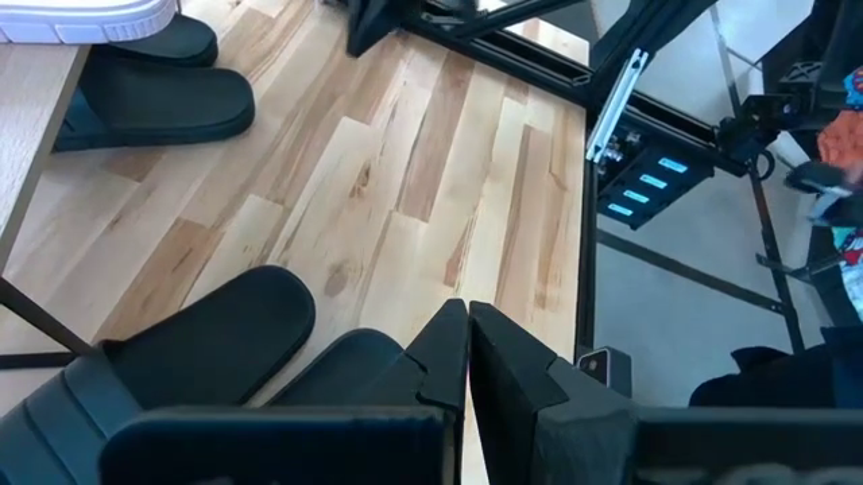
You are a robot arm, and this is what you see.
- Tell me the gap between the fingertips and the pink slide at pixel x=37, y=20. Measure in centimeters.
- Measured from the fingertips, the pink slide at pixel x=37, y=20 is 32 cm away.
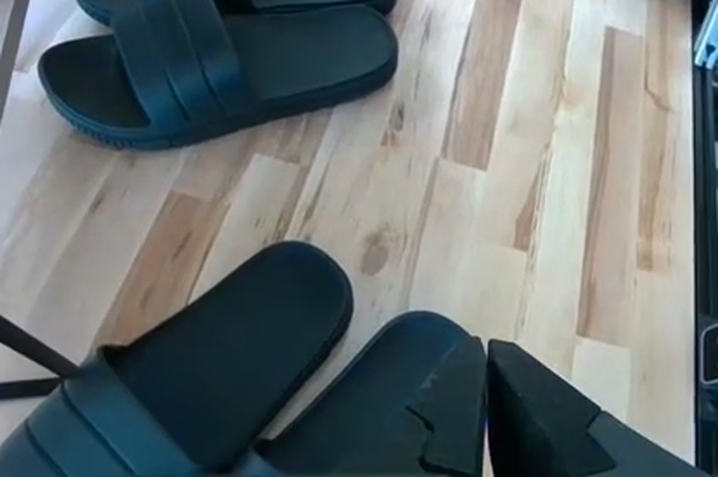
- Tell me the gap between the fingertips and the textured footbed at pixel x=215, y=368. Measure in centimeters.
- Measured from the fingertips, the textured footbed at pixel x=215, y=368 is 25 cm away.
